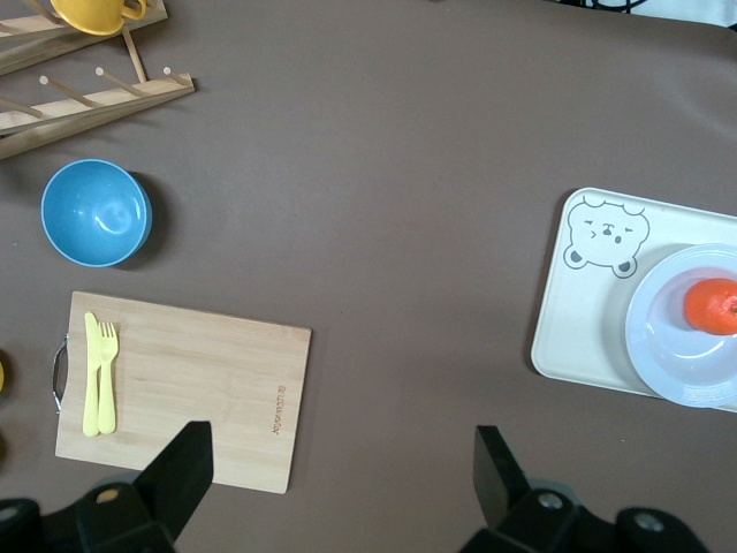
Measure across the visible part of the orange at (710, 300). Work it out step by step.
Physical size ~ 7.0 cm
Opposite edges: (710, 279), (710, 332)
Size in pixels = 332 - 279 = 53 px
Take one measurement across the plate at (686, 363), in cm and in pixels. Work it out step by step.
Physical size ~ 21.6 cm
Opposite edges: (681, 250), (681, 403)
Size in pixels = 403 - 250 = 153 px
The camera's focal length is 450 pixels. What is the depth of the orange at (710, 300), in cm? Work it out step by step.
Distance from the camera = focal length * physical size / size in pixels = 450 * 7.0 / 53 = 59.4 cm
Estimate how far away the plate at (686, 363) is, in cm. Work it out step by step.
Distance from the camera = focal length * physical size / size in pixels = 450 * 21.6 / 153 = 63.5 cm
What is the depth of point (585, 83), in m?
0.598
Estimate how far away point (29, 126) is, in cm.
54.6
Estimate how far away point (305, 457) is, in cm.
63.5
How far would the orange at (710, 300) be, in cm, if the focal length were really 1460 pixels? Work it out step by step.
Distance from the camera = focal length * physical size / size in pixels = 1460 * 7.0 / 53 = 192.8 cm
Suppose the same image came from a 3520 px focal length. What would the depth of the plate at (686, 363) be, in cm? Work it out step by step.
Distance from the camera = focal length * physical size / size in pixels = 3520 * 21.6 / 153 = 496.9 cm
